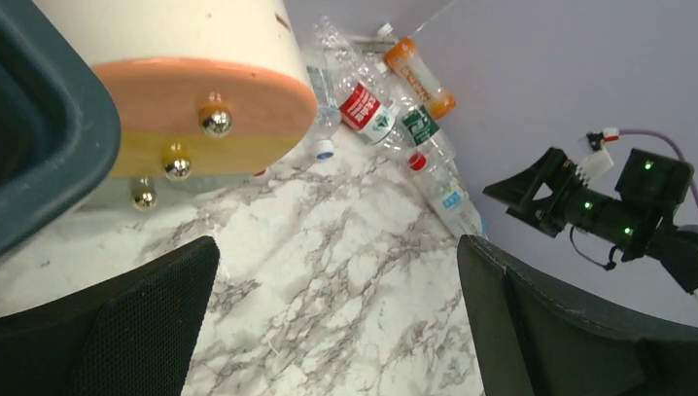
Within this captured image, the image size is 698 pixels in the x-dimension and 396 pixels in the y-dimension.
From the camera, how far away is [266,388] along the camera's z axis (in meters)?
0.470

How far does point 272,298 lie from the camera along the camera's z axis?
51.4cm

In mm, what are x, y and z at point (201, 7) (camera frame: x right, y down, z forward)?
(-91, -118, 260)

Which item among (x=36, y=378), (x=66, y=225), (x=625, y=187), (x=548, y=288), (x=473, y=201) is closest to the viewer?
(x=36, y=378)

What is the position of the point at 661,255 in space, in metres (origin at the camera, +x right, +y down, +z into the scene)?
(0.370, 0.068, 0.488)

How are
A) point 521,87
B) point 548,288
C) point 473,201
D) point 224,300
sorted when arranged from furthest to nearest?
point 473,201
point 521,87
point 224,300
point 548,288

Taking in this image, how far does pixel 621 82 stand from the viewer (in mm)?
725

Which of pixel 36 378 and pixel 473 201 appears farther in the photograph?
pixel 473 201

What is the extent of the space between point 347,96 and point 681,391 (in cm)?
63.9

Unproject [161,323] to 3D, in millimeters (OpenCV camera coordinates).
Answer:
(-47, 32, 108)

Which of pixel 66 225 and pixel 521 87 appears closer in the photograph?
pixel 66 225

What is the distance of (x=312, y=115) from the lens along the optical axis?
14.08 inches

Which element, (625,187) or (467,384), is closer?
(625,187)

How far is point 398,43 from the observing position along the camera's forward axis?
872 millimetres

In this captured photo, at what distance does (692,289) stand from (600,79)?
42.6cm

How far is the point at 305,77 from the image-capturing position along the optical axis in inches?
13.24

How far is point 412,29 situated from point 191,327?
3.036 ft

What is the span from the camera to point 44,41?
0.339 ft

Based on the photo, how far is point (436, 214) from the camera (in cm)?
80.1

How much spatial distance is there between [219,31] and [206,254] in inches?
6.95

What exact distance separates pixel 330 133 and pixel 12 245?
0.542 m

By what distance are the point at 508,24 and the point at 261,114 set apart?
2.271 feet

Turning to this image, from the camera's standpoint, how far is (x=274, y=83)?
290mm
